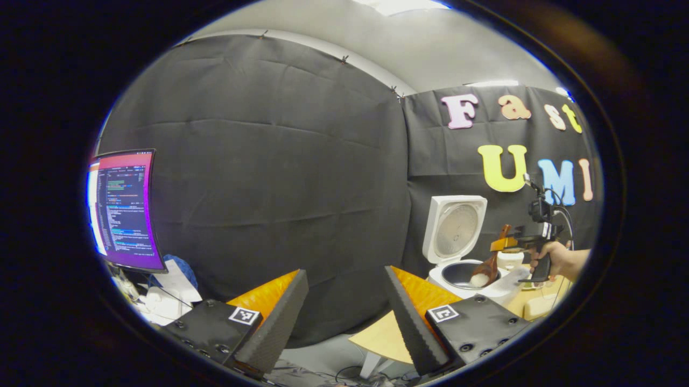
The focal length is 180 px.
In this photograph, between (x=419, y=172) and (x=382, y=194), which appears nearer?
(x=382, y=194)

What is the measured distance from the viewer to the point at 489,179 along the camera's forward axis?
2.537ft

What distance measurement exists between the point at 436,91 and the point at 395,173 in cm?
95.7

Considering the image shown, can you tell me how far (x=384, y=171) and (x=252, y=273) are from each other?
96.2 cm

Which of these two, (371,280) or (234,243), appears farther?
(371,280)

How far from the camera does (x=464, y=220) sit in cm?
49.9

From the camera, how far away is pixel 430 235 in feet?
1.633

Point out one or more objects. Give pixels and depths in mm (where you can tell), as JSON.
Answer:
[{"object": "lit monitor", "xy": [126, 209]}, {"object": "wooden spoon", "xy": [487, 269]}, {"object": "white rice cooker", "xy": [463, 277], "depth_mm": 498}]

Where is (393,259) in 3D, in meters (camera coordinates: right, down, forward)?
(0.348, 0.516, 1.104)

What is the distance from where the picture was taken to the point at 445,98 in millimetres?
1002

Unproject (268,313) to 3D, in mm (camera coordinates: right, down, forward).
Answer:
(-46, 80, 72)

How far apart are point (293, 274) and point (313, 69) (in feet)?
3.345

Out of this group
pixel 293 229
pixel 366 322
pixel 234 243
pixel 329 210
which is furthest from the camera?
pixel 366 322

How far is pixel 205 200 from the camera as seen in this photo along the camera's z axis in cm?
41.4

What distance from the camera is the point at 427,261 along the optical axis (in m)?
1.013

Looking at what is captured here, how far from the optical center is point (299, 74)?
0.621m

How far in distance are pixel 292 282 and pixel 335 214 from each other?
0.690 meters

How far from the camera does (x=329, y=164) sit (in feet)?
2.543
